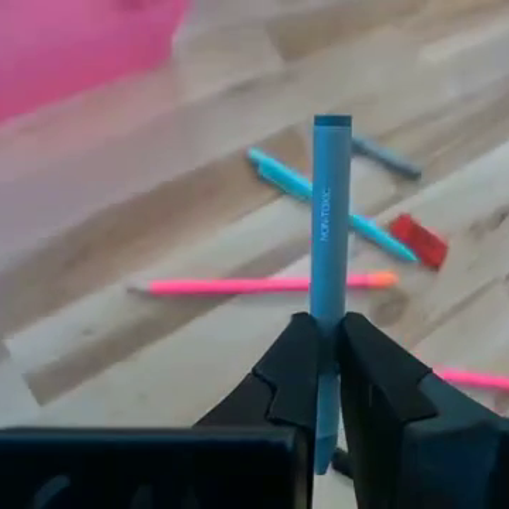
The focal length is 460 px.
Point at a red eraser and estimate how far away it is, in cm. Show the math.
Pixel: (419, 241)
Endpoints: (397, 218), (443, 261)
Apparent size = √((443 − 397)² + (261 − 218)²) = 63 px
Real size ≈ 4.9 cm
Depth = focal length × real size ÷ apparent size = 460 × 4.9 ÷ 63 = 35.8 cm
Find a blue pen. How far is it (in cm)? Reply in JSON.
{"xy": [328, 241], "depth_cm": 9.6}
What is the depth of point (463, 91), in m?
0.388
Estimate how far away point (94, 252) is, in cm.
28.3
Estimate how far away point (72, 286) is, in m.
0.276
